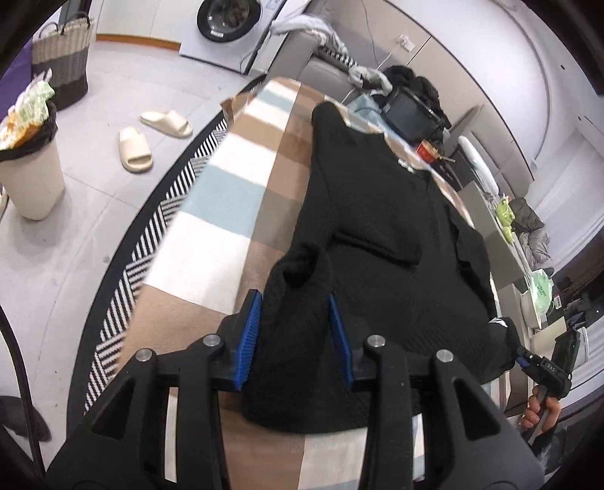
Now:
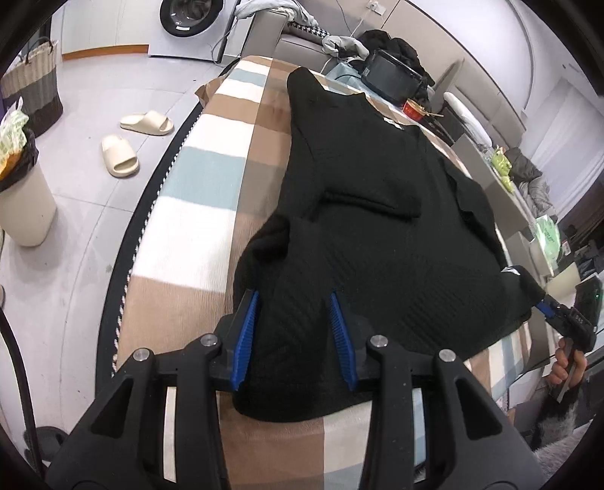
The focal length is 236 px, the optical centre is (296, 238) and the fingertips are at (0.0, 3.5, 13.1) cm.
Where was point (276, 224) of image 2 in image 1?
[301, 252]
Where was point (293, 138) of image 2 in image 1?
[312, 172]
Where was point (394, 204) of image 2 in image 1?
[397, 249]
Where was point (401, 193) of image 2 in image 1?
[404, 239]
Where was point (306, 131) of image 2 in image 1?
[325, 166]
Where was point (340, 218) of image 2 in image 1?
[349, 261]
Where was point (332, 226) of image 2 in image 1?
[340, 267]
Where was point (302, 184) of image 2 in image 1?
[318, 222]
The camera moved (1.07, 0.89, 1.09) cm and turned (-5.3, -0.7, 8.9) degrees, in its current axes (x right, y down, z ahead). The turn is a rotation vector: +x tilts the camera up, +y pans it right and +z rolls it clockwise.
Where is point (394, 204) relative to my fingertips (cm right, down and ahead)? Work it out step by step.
Same point in image 1: (397, 249)
Lens distortion: small
With the camera's turn undone = (397, 249) rotated by (5.3, 0.7, -8.9) degrees = (400, 211)
Shift in y = 211 − 204 = 7 px, too small to triangulate
Depth ≈ 23.9 cm
Right of the camera ≈ 10.7 cm
Down from the camera ≈ -3.7 cm
Offset = (right, down, depth) − fingertips = (10.7, -3.7, 23.9) − (0.0, 3.5, 13.1) = (10.7, -7.2, 10.8) cm
Between the fingers? no
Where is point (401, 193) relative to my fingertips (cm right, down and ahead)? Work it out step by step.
Same point in image 1: (404, 239)
Lens distortion: small
With the camera's turn undone = (404, 239) rotated by (5.3, 0.7, -8.9) degrees = (405, 200)
Shift in y = 200 − 193 = 7 px, too small to triangulate
Depth ≈ 25.3 cm
Right of the camera ≈ 12.3 cm
Down from the camera ≈ -5.2 cm
Offset = (right, down, depth) − fingertips = (12.3, -5.2, 25.3) − (0.0, 3.5, 13.1) = (12.3, -8.7, 12.2) cm
Between the fingers? no
